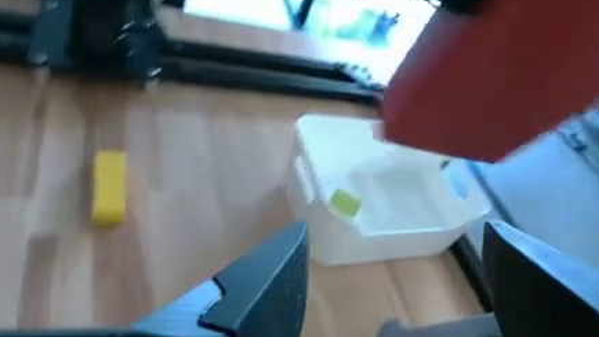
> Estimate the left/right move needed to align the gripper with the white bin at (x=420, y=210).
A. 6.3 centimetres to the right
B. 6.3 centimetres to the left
A. 6.3 centimetres to the right
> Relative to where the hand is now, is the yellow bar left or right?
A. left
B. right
A. left
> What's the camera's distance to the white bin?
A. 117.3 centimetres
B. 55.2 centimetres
B. 55.2 centimetres
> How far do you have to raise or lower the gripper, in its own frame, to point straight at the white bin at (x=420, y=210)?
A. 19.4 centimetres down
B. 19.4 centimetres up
A. 19.4 centimetres down
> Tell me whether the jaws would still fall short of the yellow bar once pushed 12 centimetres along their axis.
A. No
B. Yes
B. Yes
